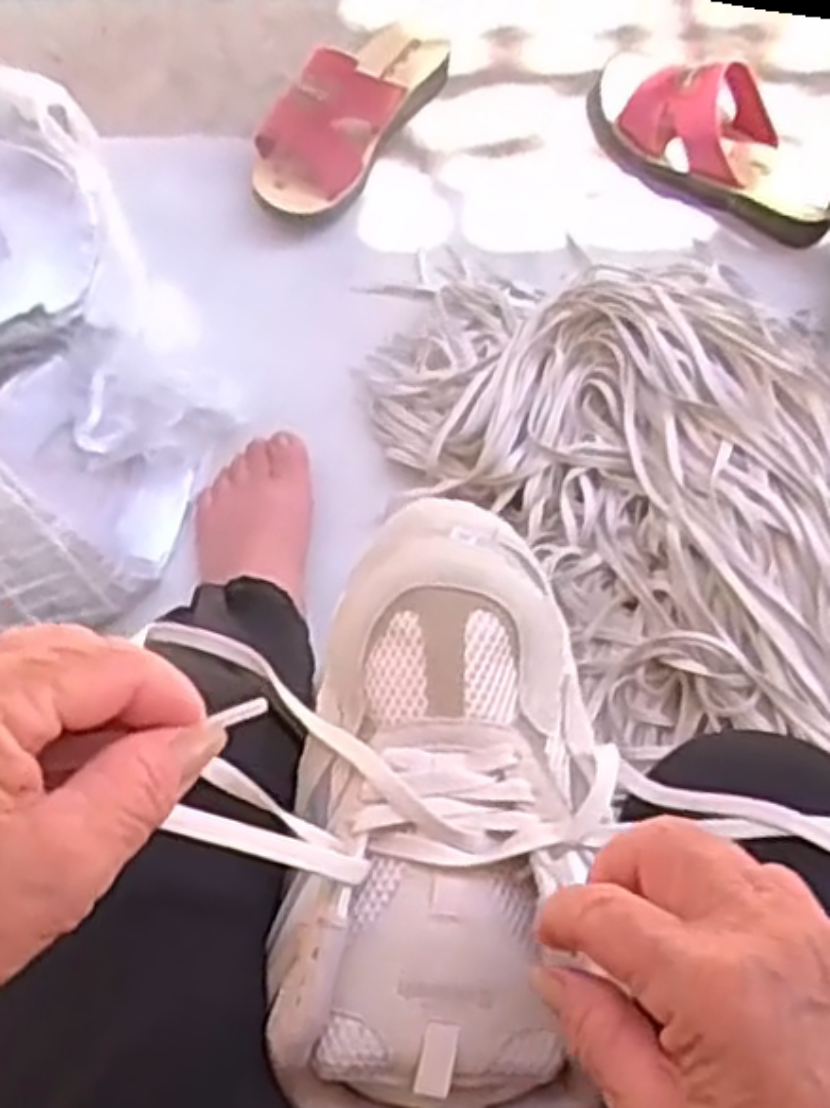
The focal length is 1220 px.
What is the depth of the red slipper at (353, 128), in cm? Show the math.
Edges: (408, 28), (267, 207)
Actual size across the view ≈ 18.6 cm
Apparent size = √((408 − 267)² + (207 − 28)²) = 228 px
Depth = focal length × actual size / apparent size = 1220 × 18.6 / 228 = 99.5 cm
